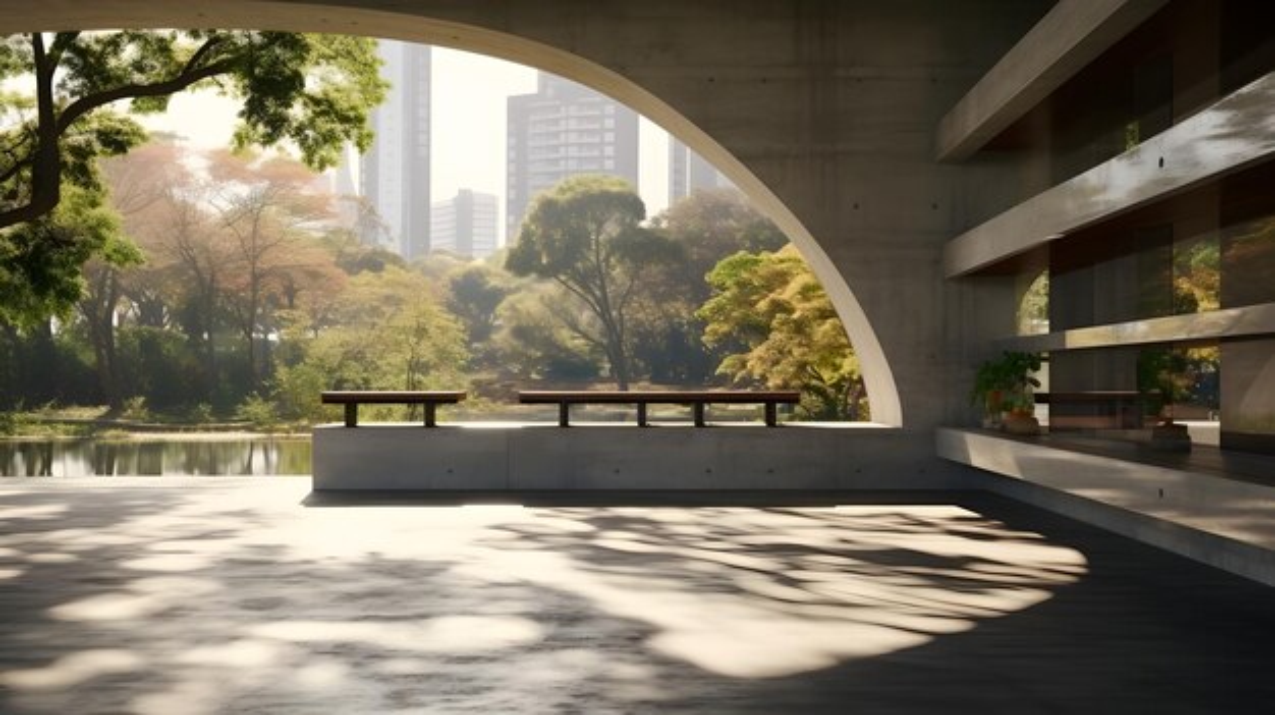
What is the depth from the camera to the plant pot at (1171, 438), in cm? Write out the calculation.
Edges: (1150, 438), (1191, 438)
Real size parallel to the image plane ≈ 26.3 cm
Apparent size = 1191 − 1150 = 41 px
Focal length ≈ 1330 px
Depth = focal length × real size ÷ apparent size = 1330 × 26.3 ÷ 41 = 853.1 cm
